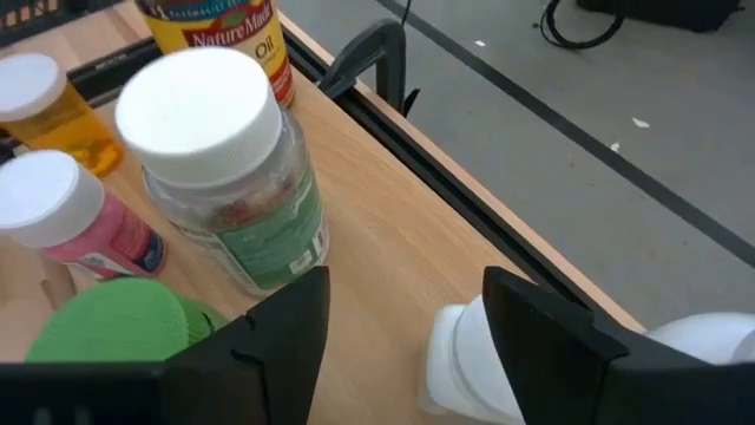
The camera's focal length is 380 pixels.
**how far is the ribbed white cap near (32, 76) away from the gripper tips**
9.3 in

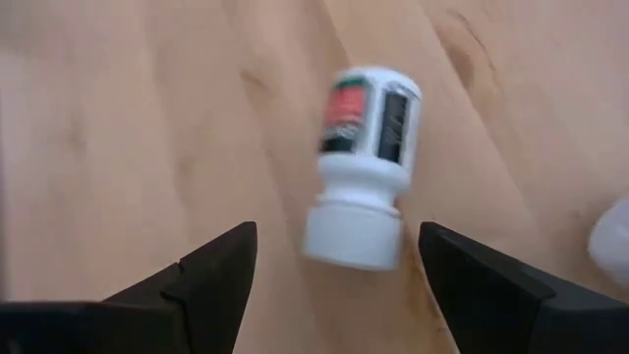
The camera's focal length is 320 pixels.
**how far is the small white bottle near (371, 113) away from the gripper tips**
1.6 in

